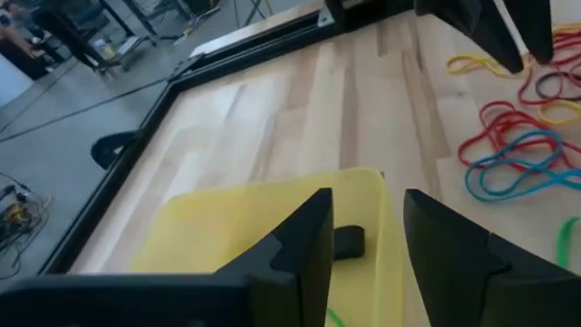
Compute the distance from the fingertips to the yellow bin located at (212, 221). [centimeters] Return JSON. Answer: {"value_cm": 21.3}
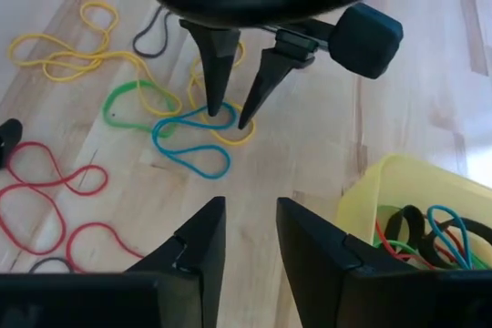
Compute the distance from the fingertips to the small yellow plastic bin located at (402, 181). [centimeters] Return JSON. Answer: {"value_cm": 17.1}
